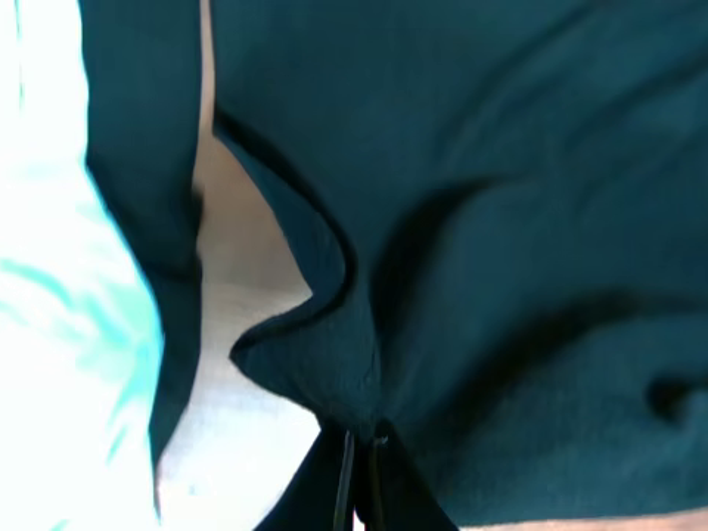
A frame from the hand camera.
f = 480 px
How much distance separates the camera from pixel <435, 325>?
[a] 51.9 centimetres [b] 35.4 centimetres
b

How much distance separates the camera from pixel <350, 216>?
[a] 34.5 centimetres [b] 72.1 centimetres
a

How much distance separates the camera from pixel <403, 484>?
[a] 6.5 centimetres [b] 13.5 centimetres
a

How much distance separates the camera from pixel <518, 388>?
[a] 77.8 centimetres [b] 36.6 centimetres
b

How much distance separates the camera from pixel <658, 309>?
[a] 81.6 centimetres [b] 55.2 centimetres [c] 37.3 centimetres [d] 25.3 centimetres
c

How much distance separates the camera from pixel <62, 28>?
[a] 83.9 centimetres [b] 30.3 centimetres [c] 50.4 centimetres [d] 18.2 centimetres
b

